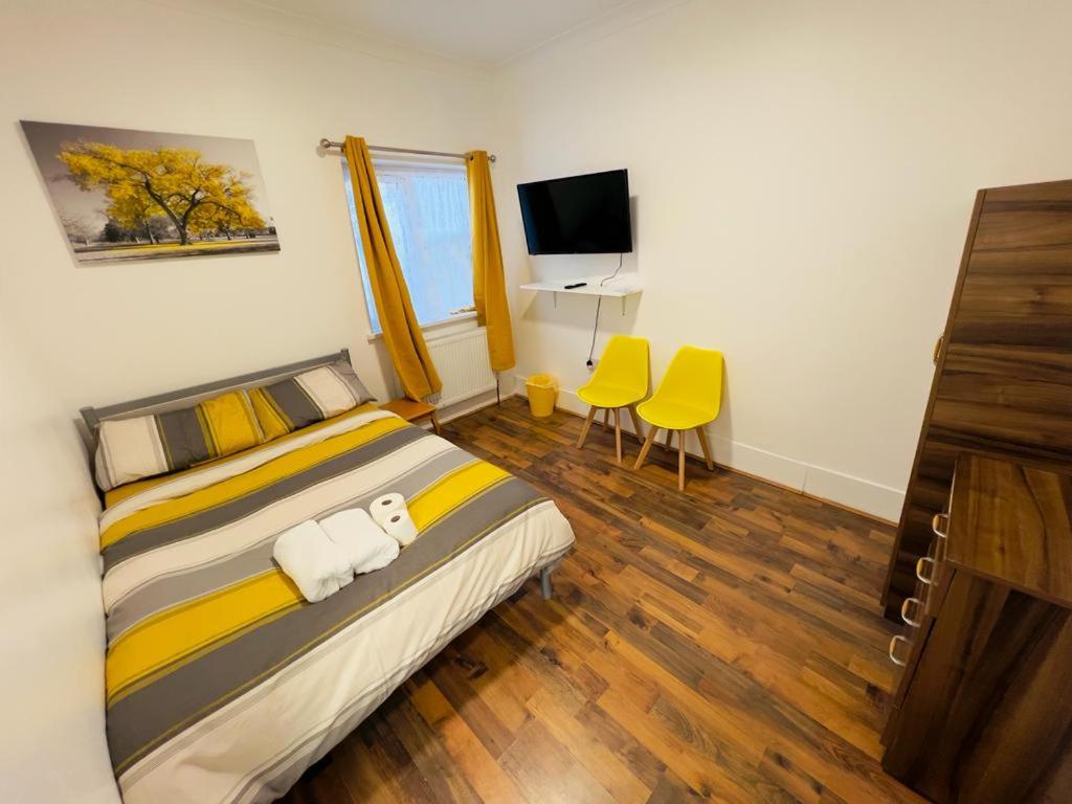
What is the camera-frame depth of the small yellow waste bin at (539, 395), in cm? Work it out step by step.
Edges: (542, 373), (541, 418)
Actual size across the line of sight ≈ 39.2 cm
Apparent size = √((542 - 541)² + (418 - 373)²) = 45 px
Focal length ≈ 420 px
Distance = focal length · actual size / apparent size = 420 · 39.2 / 45 = 365.9 cm
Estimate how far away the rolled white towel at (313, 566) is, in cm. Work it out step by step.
Edges: (287, 529), (337, 592)
Actual size across the line of sight ≈ 24.7 cm
Apparent size = √((337 - 287)² + (592 - 529)²) = 80 px
Distance = focal length · actual size / apparent size = 420 · 24.7 / 80 = 129.7 cm
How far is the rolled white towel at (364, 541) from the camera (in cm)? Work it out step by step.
Edges: (341, 511), (383, 567)
Actual size across the line of sight ≈ 23.5 cm
Apparent size = √((383 - 341)² + (567 - 511)²) = 70 px
Distance = focal length · actual size / apparent size = 420 · 23.5 / 70 = 141.0 cm
